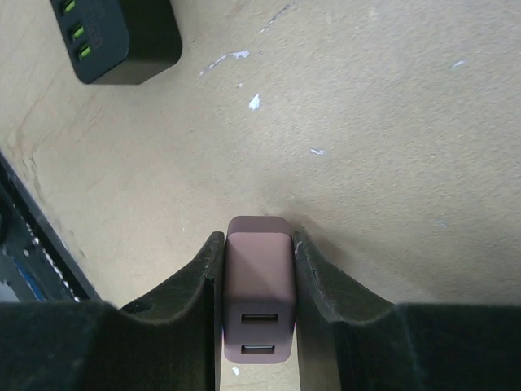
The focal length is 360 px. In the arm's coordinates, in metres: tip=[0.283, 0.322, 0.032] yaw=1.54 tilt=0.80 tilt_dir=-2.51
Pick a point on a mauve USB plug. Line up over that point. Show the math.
Mauve USB plug: pixel (259, 281)
Spot straight below the gripper: (288, 221)
Gap right in the image ~ 0.015 m (measured parallel to the ground, though from here the point appears left of the landing spot)
Gap up in the image ~ -0.004 m
Image right, in the arm's axes = (cos(yaw), sin(yaw)) = (cos(1.54), sin(1.54)) = (0.031, 1.000)
Image up, in the arm's axes = (-sin(yaw), cos(yaw)) = (-1.000, 0.031)
Move = gap right * image right + gap up * image up = 0.015 * (0.031, 1.000) + (-0.004) * (-1.000, 0.031) = (0.004, 0.015) m
Goal = tip + move = (0.283, 0.322) + (0.004, 0.015) = (0.287, 0.337) m
Distance to move = sqrt(0.004**2 + 0.015**2) = 0.016 m
Lined up before the move (within 0.02 m)? 0.016 < 0.02, so yes
